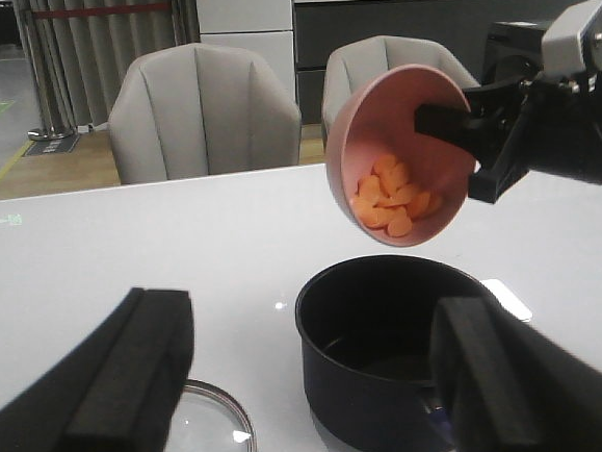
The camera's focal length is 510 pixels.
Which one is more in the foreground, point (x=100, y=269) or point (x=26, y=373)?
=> Point (x=26, y=373)
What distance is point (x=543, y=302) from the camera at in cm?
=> 55.8 centimetres
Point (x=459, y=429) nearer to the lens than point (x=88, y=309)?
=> Yes
